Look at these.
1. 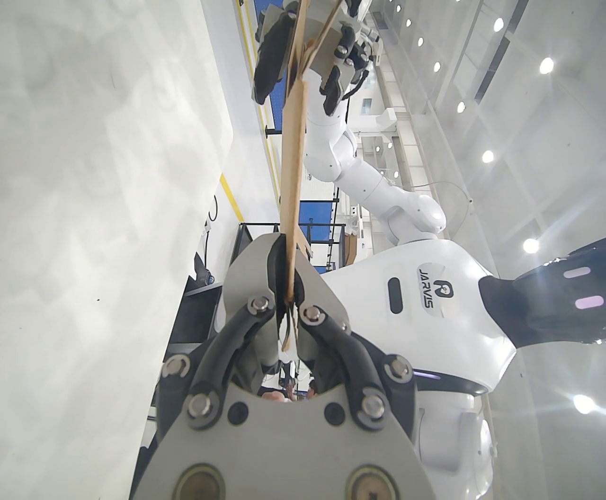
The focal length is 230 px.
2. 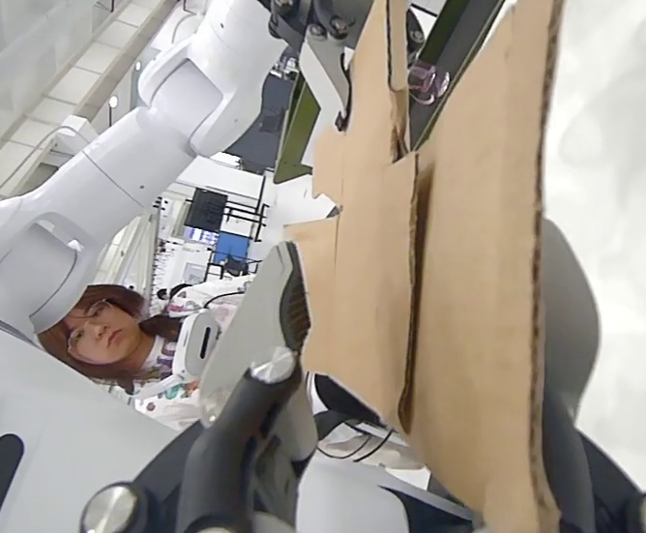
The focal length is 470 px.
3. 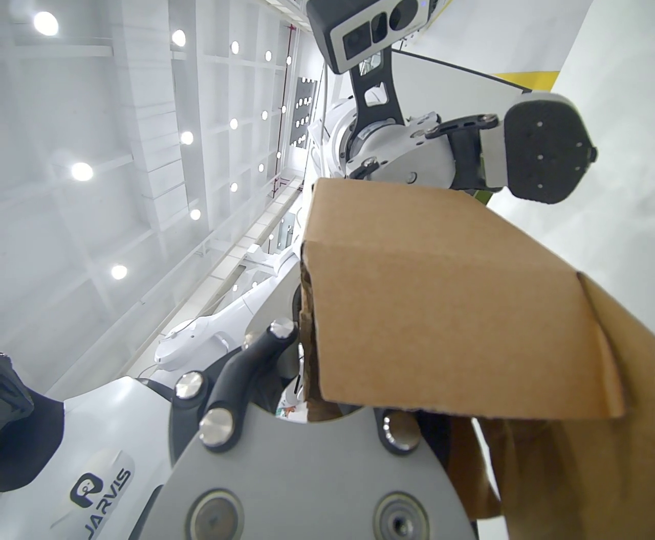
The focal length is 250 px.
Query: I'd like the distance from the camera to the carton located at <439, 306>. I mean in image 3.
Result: 0.05 m
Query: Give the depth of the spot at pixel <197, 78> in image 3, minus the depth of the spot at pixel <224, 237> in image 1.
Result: 1.72 m
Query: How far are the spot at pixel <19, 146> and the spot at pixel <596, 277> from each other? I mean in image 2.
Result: 5.87 m
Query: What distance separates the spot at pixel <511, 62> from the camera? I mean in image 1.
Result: 3.01 m
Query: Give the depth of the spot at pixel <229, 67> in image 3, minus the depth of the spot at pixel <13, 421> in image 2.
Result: 3.87 m
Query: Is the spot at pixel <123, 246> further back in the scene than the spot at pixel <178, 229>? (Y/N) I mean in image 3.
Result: N
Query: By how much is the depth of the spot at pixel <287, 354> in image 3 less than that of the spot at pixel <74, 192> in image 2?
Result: 0.45 m
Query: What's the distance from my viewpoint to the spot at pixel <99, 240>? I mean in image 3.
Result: 3.30 m
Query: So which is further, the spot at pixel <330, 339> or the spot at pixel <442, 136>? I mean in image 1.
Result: the spot at pixel <442, 136>
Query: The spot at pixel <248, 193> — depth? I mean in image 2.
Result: 5.14 m
